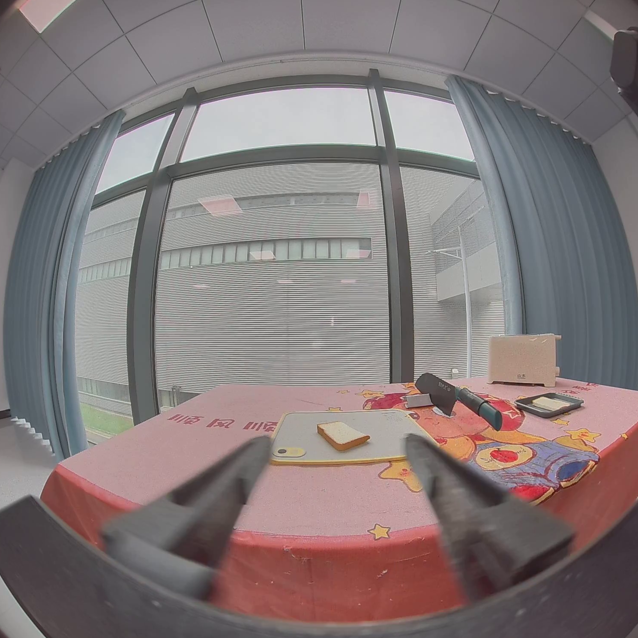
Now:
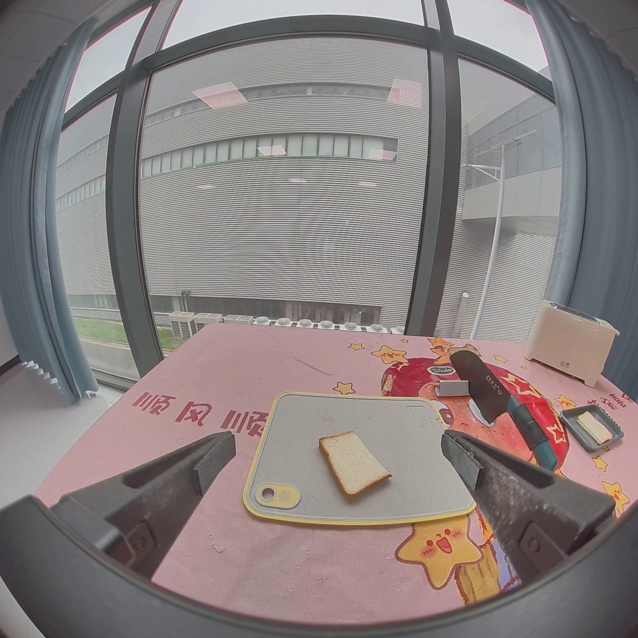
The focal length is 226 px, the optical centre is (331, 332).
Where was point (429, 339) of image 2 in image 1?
[402, 384]
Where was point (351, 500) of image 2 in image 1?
[342, 451]
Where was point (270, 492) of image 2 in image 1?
[284, 451]
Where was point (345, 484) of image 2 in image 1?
[337, 440]
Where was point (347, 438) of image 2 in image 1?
[336, 423]
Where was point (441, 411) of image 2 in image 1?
[409, 414]
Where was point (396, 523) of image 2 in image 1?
[376, 460]
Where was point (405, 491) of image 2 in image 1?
[381, 446]
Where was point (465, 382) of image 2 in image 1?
[427, 395]
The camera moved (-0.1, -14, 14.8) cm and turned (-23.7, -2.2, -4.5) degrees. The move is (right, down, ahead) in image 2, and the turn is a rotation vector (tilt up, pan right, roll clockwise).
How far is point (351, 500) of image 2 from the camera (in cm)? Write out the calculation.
In image 1: (342, 451)
Lens distortion: too large to triangulate
Depth: about 20.5 cm
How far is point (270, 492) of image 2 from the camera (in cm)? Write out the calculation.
In image 1: (284, 451)
Lens distortion: too large to triangulate
Depth: about 20.6 cm
